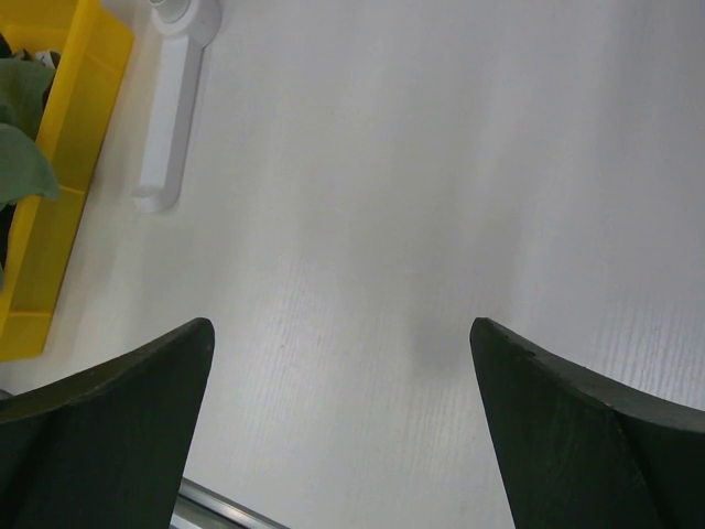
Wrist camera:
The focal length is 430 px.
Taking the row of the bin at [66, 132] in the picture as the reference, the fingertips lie below it.
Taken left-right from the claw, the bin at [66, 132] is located 25.9 cm to the left.
